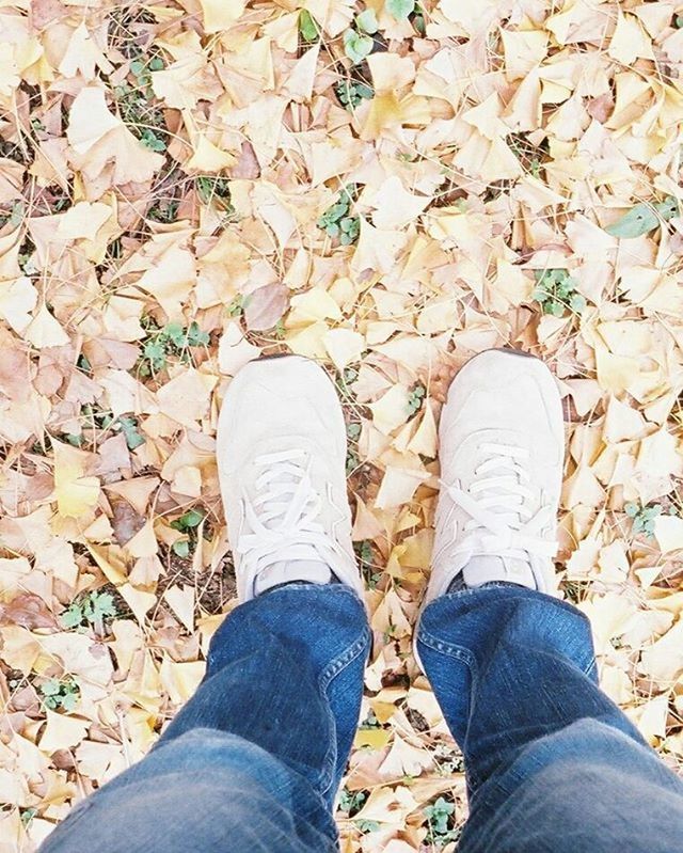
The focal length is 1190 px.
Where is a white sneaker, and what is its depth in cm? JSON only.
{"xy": [499, 474], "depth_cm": 98.6}
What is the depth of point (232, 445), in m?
0.97
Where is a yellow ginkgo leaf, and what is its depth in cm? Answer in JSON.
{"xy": [73, 482], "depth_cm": 96.9}
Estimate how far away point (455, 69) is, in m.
0.93
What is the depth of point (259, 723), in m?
0.78
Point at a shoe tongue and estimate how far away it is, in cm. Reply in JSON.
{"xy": [292, 573], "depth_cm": 95.1}
